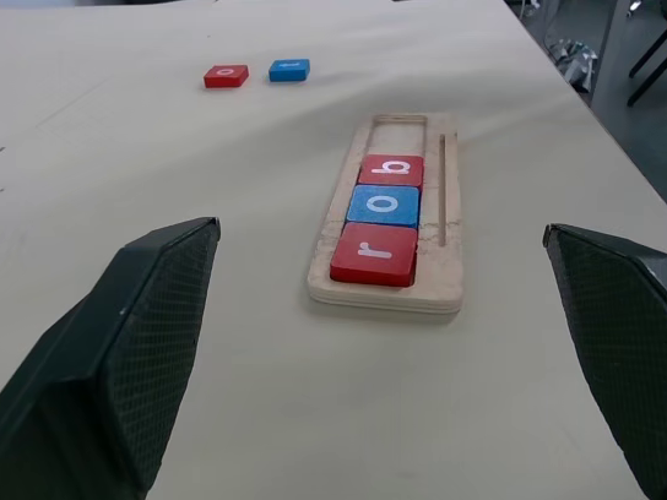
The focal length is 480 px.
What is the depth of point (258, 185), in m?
0.26
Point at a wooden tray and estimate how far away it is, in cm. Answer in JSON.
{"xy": [427, 135], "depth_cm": 29.9}
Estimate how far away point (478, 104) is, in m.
0.35
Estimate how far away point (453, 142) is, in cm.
28.9
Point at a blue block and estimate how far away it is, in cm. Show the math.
Pixel: (378, 205)
Endpoints: (351, 201), (418, 207)
Size in pixels = √((418 − 351)² + (207 − 201)²) = 67 px
Real size ≈ 3.2 cm
Distance from the camera = focal length × real size ÷ size in pixels = 480 × 3.2 ÷ 67 = 22.9 cm
